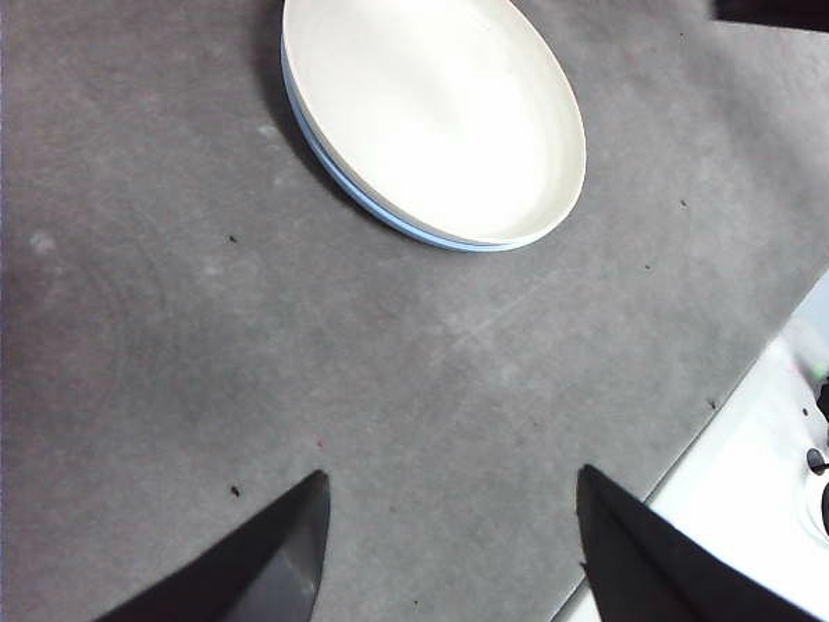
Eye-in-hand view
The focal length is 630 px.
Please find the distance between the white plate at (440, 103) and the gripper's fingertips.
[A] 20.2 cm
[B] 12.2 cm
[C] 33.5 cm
C
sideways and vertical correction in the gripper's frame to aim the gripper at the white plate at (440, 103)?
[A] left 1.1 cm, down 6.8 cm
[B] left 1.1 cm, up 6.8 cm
B
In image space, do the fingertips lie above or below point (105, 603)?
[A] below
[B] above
B
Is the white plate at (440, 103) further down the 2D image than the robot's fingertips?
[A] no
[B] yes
A
